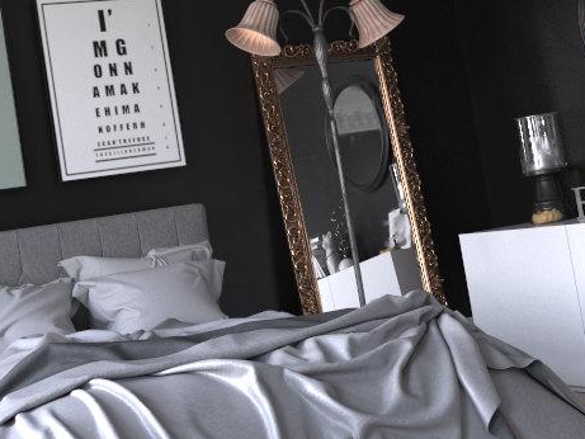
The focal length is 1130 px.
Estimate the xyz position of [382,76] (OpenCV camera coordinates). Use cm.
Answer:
(57, -91, 721)

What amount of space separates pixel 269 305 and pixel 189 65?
4.97 feet

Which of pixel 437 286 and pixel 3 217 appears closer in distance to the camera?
pixel 3 217

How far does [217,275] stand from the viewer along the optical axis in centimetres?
613

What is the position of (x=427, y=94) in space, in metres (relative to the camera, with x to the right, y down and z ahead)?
(0.87, -0.82, 7.44)

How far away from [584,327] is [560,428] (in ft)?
6.60

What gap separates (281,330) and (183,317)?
1448mm

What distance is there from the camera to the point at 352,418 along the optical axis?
12.3 ft

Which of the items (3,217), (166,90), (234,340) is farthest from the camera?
(166,90)

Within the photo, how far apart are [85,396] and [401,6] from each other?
4419mm

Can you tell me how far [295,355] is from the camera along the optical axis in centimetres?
408

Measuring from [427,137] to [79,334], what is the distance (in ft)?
10.3

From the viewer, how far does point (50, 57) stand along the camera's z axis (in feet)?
20.4

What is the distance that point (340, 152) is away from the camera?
6.33 metres

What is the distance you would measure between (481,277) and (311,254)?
3.24 ft

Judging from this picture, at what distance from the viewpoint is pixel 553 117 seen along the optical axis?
6.70 metres

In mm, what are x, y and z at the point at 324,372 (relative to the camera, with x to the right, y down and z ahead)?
(104, 520, 3923)

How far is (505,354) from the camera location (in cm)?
430

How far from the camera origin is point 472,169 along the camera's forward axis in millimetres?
7554

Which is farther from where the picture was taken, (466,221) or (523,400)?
(466,221)

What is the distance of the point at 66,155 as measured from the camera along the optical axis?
6.24 meters

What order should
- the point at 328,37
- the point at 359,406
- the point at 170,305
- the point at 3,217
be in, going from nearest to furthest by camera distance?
the point at 359,406, the point at 170,305, the point at 3,217, the point at 328,37

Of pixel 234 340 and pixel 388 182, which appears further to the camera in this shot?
pixel 388 182
